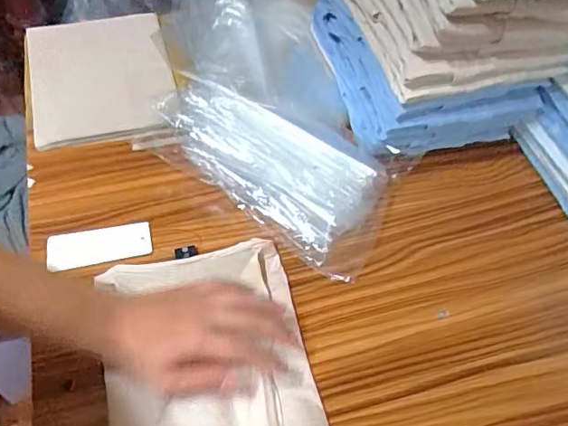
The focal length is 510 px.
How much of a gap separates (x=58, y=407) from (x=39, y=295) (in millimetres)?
142

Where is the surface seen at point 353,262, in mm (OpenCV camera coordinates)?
(82, 59, 615)

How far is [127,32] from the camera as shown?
2.540 ft

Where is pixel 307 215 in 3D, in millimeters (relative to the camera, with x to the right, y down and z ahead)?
(28, 3, 611)

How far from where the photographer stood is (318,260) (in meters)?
0.610

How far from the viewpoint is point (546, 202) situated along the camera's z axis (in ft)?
2.264

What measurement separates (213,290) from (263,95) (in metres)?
0.288

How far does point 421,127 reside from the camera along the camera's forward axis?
63.5 centimetres

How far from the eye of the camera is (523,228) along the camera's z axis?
66.4cm

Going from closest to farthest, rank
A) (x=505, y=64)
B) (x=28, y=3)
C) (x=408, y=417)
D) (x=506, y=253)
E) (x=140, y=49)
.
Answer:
(x=408, y=417) → (x=505, y=64) → (x=506, y=253) → (x=140, y=49) → (x=28, y=3)

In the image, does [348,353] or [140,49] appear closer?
[348,353]

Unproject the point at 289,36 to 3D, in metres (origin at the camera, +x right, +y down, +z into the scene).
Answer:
(0.008, -0.264, 0.770)

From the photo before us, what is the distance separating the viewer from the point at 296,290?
58.4cm

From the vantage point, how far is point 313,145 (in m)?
0.632

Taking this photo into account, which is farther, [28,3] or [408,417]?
[28,3]

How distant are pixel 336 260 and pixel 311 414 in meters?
0.185

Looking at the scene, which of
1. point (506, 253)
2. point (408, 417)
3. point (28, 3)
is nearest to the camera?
point (408, 417)

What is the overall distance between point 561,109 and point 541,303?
0.797 ft

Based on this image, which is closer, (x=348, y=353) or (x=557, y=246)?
(x=348, y=353)

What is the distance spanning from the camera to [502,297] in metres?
0.604

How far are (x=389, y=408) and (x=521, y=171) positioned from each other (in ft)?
1.276

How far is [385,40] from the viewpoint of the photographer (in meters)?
0.609

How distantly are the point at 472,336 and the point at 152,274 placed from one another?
362mm
